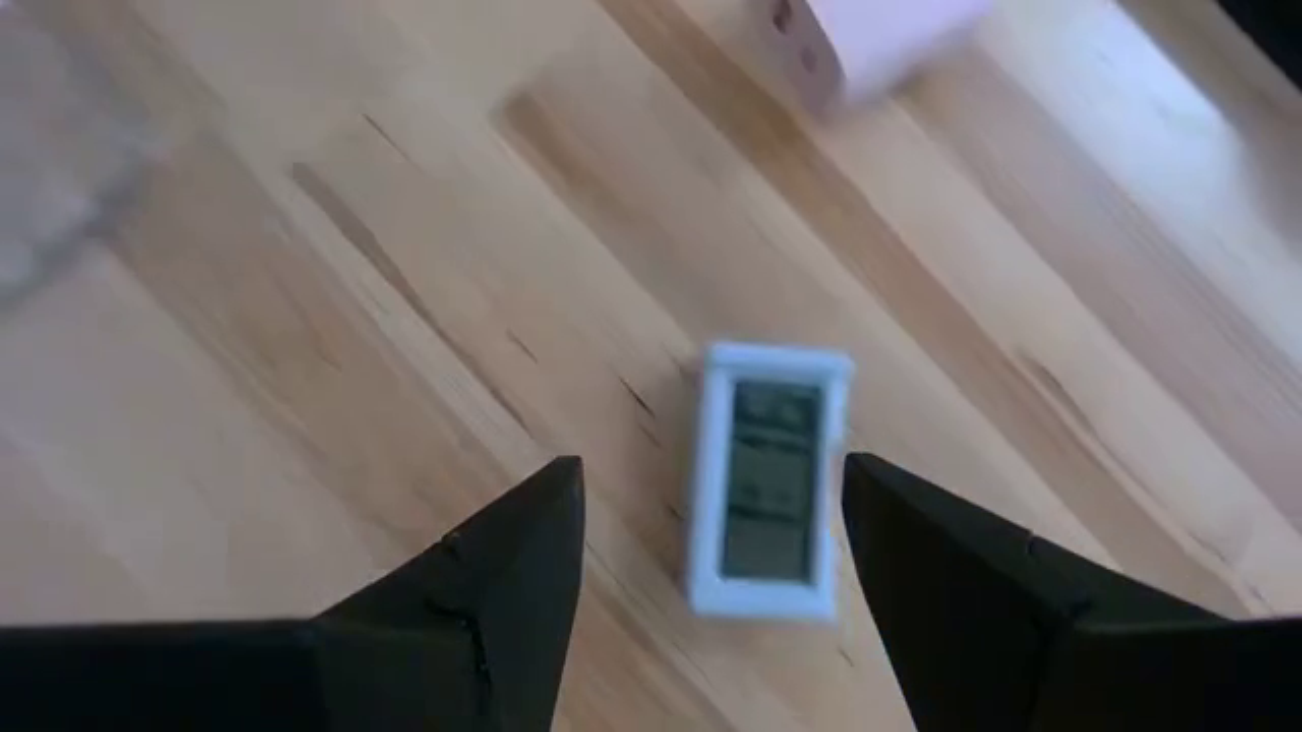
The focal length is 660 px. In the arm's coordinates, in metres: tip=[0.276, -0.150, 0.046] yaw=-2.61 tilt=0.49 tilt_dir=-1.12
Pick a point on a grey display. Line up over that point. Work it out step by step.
Grey display: at (770, 507)
Spot straight below the gripper: (704, 471)
Gap right in the image ~ 0.015 m
Gap up in the image ~ -0.008 m
Image right, in the arm's axes = (cos(yaw), sin(yaw)) = (cos(-2.61), sin(-2.61)) = (-0.862, -0.507)
Image up, in the arm's axes = (-sin(yaw), cos(yaw)) = (0.507, -0.862)
Move = gap right * image right + gap up * image up = 0.015 * (-0.862, -0.507) + (-0.008) * (0.507, -0.862) = (-0.017, -0.001) m
Target = tip + move = (0.276, -0.150) + (-0.017, -0.001) = (0.259, -0.151) m
Length of the move = sqrt((-0.017)**2 + (-0.001)**2) = 0.017 m
Lined up to begin with (within 0.02 m)? 0.017 < 0.02, so yes
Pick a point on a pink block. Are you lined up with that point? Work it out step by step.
Pink block: at (875, 41)
Spot straight below the gripper: (704, 471)
Gap right in the image ~ 0.039 m
Gap up in the image ~ 0.098 m
Image right, in the arm's axes = (cos(yaw), sin(yaw)) = (cos(-2.61), sin(-2.61)) = (-0.862, -0.507)
Image up, in the arm's axes = (-sin(yaw), cos(yaw)) = (0.507, -0.862)
Move = gap right * image right + gap up * image up = 0.039 * (-0.862, -0.507) + 0.098 * (0.507, -0.862) = (0.016, -0.104) m
Target = tip + move = (0.276, -0.150) + (0.016, -0.104) = (0.292, -0.254) m
Length of the move = sqrt(0.016**2 + (-0.104)**2) = 0.105 m
Lined up (within 0.02 m)? 0.105 >= 0.02, so no
